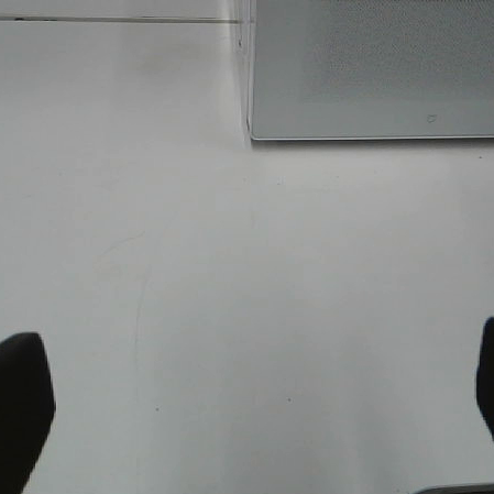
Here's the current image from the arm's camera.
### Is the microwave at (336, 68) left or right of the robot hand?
Right.

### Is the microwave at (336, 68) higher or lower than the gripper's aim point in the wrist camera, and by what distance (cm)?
Up by 4 centimetres.

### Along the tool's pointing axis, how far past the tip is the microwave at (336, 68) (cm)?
About 39 centimetres.

